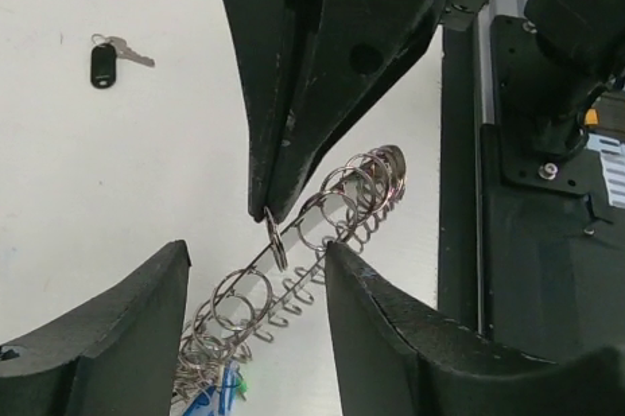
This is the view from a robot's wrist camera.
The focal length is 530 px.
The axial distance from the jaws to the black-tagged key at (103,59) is 29.7 cm.
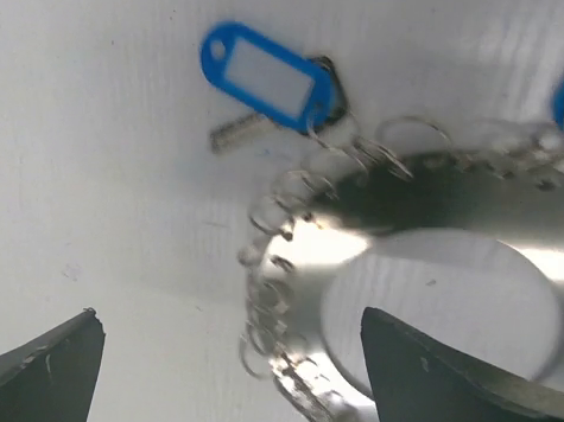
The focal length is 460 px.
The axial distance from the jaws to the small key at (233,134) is 6.3 cm.
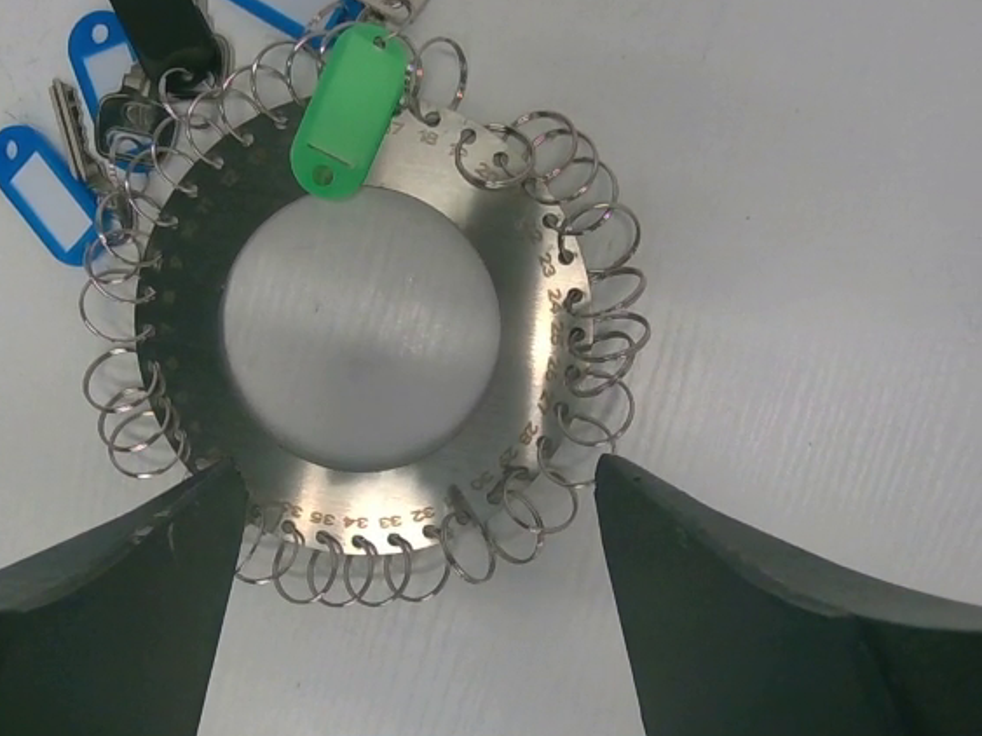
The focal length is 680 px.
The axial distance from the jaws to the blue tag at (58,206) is 9.7 cm.
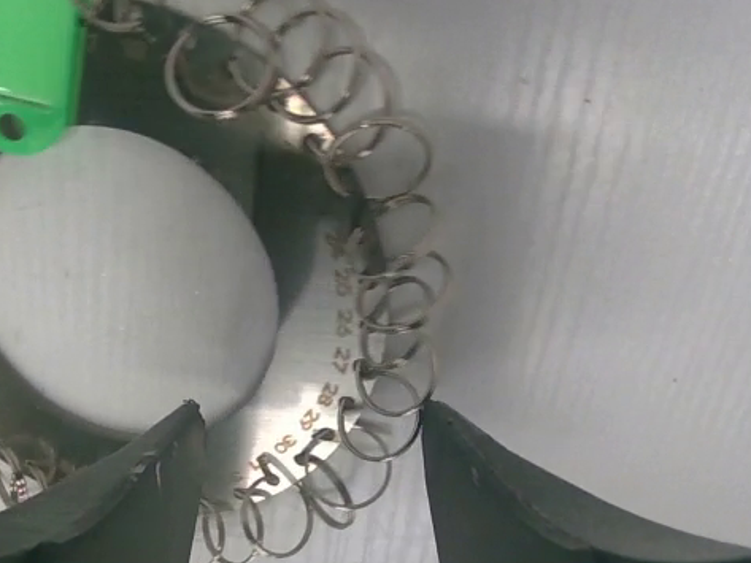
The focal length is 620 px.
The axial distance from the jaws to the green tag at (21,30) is 4.5 cm.
